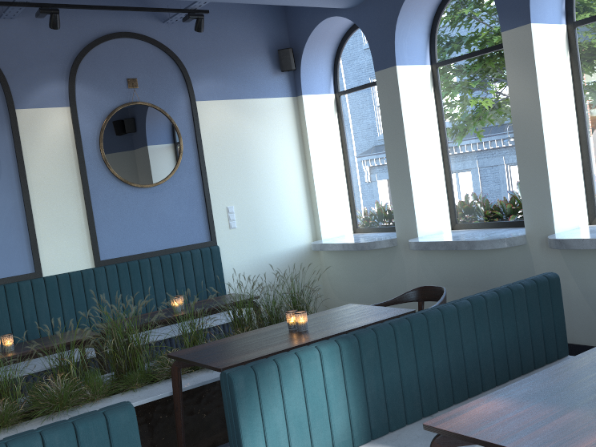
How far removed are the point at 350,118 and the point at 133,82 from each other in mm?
2516

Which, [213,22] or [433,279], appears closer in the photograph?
[433,279]

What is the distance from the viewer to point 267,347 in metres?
4.15

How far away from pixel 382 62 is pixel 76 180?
3.15 m

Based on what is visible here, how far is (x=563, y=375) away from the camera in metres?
2.82

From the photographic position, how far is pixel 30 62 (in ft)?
21.8

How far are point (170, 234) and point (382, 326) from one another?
4.34 metres

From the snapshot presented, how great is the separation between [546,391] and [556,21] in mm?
3971

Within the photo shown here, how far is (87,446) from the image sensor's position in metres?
2.54

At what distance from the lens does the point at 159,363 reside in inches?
193

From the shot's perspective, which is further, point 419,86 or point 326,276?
point 326,276

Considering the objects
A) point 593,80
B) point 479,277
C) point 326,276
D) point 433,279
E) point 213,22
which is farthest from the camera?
point 326,276

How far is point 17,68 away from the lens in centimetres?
656

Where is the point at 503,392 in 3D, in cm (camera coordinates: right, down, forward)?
(80, 66, 273)

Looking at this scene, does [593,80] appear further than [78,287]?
No

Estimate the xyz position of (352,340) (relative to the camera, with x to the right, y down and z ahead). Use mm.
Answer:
(250, 533, 3215)

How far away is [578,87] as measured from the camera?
5.76m

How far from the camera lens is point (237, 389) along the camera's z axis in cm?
287

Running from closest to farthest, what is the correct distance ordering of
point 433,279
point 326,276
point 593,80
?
point 593,80, point 433,279, point 326,276

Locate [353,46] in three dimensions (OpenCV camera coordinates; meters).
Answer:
(0.64, -2.01, 8.06)

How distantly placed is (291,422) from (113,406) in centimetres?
76

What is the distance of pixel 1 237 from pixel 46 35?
1901 millimetres

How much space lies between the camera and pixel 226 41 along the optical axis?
25.5 ft
